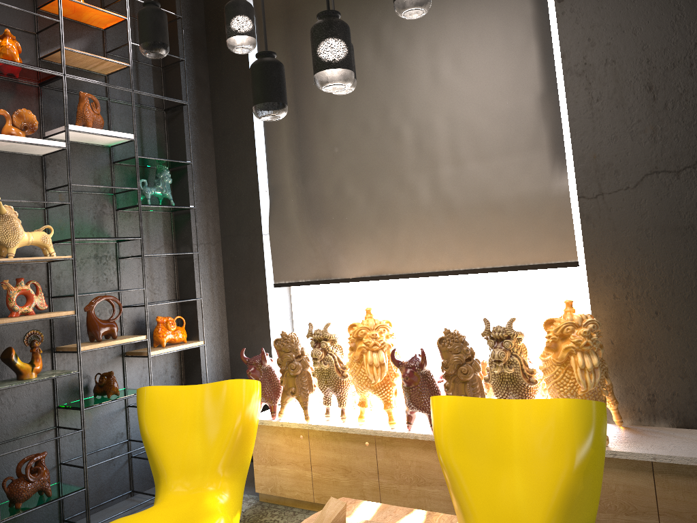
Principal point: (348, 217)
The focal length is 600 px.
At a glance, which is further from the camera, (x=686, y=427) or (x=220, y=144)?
(x=220, y=144)

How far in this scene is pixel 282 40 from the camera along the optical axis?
4468 millimetres

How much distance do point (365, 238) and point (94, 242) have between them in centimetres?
182

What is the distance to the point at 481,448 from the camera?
7.31 ft

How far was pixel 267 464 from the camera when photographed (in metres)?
3.69

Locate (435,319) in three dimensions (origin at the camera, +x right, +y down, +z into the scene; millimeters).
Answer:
(588, 690, 4080)

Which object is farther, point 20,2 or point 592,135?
point 20,2

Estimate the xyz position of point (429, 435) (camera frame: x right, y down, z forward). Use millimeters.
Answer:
(413, 1105, 3059)

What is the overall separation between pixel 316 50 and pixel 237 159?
3008 mm

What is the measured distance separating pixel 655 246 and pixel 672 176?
34 cm

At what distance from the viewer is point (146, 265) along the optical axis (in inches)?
172

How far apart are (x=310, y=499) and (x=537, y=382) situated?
1.56m

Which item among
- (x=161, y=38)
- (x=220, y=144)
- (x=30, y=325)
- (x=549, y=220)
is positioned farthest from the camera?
(x=220, y=144)

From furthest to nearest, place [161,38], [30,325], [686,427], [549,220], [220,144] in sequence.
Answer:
[220,144] → [30,325] → [549,220] → [686,427] → [161,38]

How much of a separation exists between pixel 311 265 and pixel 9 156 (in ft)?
6.65

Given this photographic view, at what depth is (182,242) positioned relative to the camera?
15.0 feet

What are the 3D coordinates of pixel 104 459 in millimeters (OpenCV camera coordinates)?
(-1590, 1573, 3923)

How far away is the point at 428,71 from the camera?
3.81 metres

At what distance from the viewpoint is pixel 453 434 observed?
2259 millimetres

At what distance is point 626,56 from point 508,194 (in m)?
0.96

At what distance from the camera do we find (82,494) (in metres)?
3.77

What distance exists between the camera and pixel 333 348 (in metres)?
3.45

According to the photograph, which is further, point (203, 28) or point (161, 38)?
point (203, 28)
